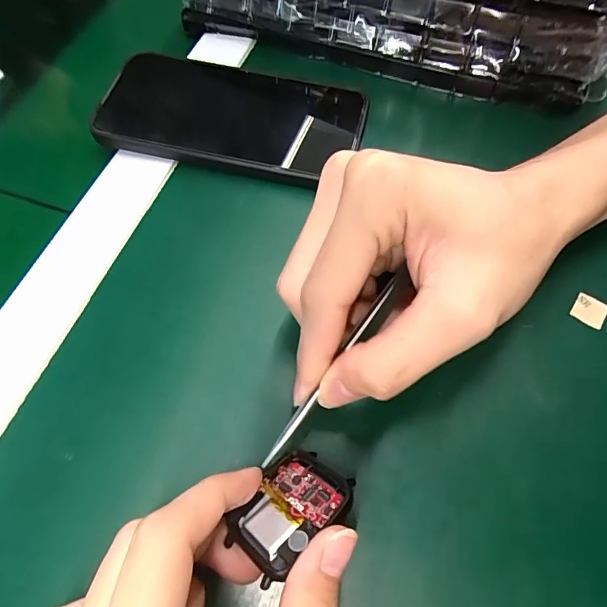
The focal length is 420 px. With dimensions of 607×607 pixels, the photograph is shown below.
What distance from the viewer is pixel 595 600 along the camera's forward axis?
0.525ft

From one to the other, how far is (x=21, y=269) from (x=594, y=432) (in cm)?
173.8

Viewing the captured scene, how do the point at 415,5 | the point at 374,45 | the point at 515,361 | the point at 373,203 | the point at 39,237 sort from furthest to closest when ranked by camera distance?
the point at 39,237
the point at 374,45
the point at 415,5
the point at 515,361
the point at 373,203

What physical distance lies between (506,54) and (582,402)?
0.202 metres

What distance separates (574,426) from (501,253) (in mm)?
95

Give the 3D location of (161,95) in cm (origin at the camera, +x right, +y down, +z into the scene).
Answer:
(-9.1, -13.4, 27.1)

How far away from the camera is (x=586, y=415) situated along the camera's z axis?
0.191 metres

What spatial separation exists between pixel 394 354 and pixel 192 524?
8.6 centimetres

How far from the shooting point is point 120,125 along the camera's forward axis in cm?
25.8

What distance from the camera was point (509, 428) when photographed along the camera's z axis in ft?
0.625

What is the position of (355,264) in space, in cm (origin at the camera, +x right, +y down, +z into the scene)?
(1.9, -1.4, 15.3)

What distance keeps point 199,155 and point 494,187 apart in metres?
0.165

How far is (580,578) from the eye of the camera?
0.537 feet

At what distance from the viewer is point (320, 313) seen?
0.524 ft

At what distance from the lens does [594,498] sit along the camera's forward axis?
17.7 cm

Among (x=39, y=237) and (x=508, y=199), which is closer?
(x=508, y=199)

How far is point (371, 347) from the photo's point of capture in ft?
0.500

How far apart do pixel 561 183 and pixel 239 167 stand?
166 mm

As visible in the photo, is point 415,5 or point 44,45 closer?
point 415,5

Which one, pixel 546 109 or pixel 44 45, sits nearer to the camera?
pixel 546 109

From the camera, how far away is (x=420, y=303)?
0.499ft

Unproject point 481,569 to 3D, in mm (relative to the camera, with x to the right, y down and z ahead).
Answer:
(70, 105, 168)

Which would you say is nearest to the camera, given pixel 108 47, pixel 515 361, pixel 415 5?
pixel 515 361
